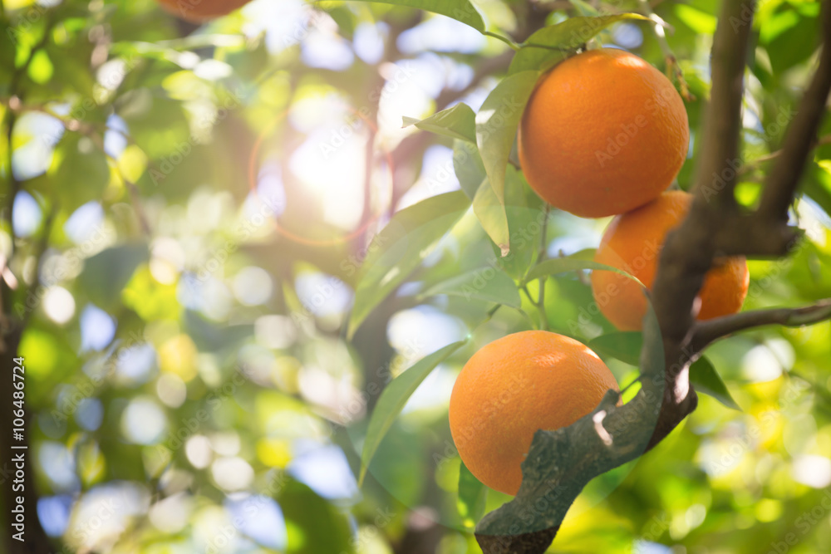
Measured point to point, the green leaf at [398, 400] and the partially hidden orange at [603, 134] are fifteen centimetres apart.
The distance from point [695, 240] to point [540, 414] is ten centimetres.
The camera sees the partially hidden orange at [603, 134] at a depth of thirty-three centimetres.
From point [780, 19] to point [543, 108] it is twenty-two centimetres.
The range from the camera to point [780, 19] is forty-seven centimetres.
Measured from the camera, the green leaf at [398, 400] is thirty-six centimetres away.
